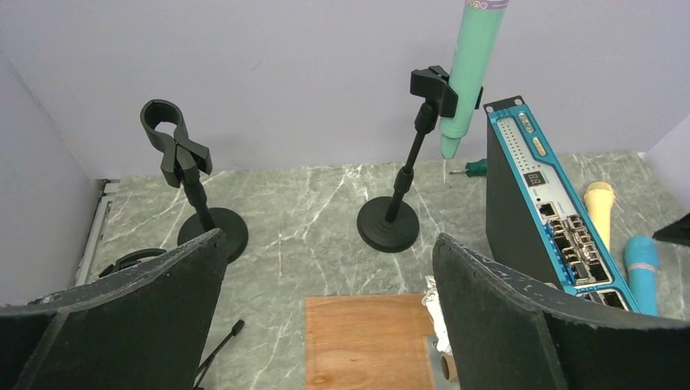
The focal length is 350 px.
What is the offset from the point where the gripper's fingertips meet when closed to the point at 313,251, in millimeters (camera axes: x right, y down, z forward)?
(-44, 72, 432)

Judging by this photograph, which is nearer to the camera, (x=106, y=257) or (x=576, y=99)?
(x=106, y=257)

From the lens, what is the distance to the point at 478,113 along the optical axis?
2.134ft

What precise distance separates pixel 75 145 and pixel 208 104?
0.240 meters

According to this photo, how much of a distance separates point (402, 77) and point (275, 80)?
0.201 m

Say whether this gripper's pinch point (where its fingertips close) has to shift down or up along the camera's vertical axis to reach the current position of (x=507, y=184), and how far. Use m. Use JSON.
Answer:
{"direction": "up", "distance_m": 0.031}

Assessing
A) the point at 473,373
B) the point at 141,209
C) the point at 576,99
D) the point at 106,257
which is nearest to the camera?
the point at 473,373

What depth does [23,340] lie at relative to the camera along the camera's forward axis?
0.180 feet

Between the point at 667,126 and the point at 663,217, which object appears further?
the point at 667,126

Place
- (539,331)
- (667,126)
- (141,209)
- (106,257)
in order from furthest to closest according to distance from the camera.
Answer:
(667,126) → (141,209) → (106,257) → (539,331)

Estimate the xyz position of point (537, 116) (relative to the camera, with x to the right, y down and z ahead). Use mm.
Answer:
(375, -157, 677)

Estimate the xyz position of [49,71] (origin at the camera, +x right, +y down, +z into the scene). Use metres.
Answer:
(-0.403, -0.172, 0.474)

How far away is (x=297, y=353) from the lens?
0.487 metres

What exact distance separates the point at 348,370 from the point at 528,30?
560mm

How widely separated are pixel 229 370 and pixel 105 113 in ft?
1.401

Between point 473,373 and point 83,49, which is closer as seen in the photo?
point 473,373

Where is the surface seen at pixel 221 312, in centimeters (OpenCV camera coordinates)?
(-17.8, 16.8, 51.0)

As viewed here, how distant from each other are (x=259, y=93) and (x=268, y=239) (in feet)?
0.774

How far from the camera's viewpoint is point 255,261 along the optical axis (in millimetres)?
562

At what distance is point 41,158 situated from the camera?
0.503 m

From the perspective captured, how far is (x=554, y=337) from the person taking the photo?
0.207ft

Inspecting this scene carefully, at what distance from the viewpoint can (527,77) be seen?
601mm

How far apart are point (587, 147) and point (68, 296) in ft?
3.064

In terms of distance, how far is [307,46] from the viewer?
19.77 inches

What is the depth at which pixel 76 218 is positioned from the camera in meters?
0.575

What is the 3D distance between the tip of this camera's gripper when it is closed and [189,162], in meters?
0.288

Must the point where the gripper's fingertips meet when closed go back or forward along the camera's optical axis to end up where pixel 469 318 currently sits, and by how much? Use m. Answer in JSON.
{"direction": "back", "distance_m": 0.044}
